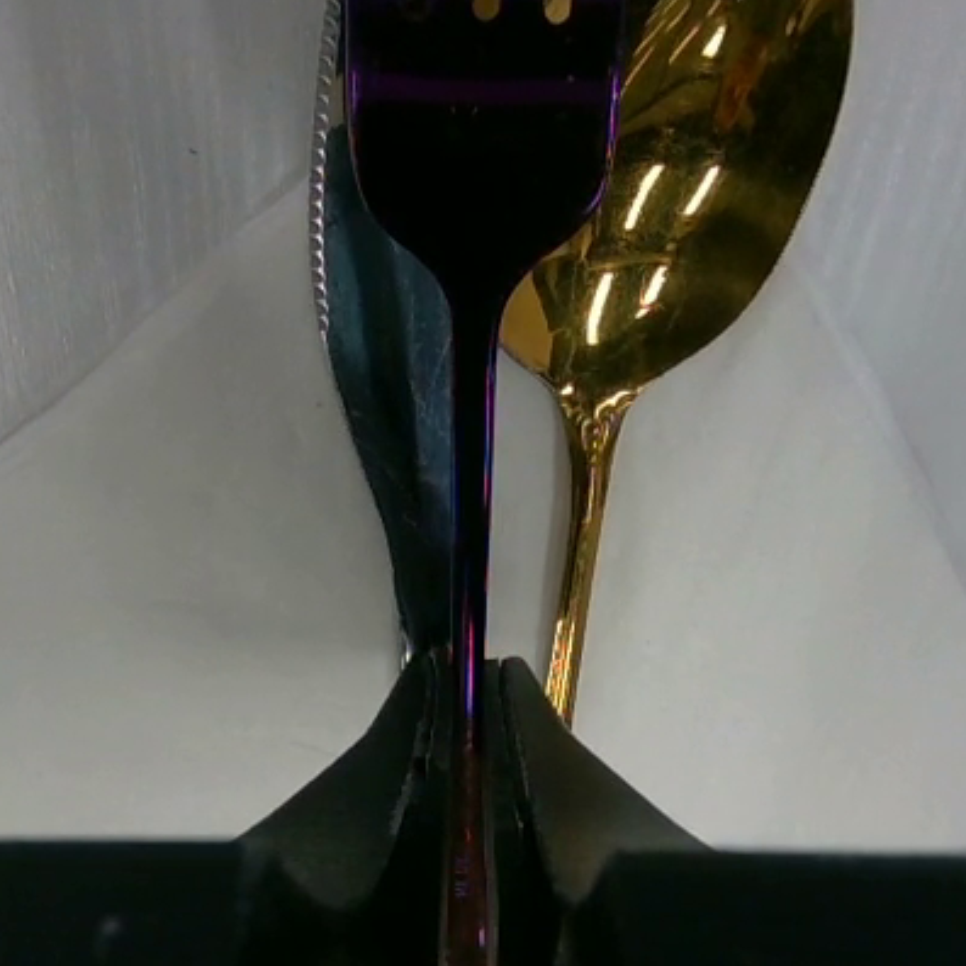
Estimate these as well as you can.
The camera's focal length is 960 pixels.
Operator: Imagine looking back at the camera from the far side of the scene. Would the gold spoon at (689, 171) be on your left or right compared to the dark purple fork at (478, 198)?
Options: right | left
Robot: left
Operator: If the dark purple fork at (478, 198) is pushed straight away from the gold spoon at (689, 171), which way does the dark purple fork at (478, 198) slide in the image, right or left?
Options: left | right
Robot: left
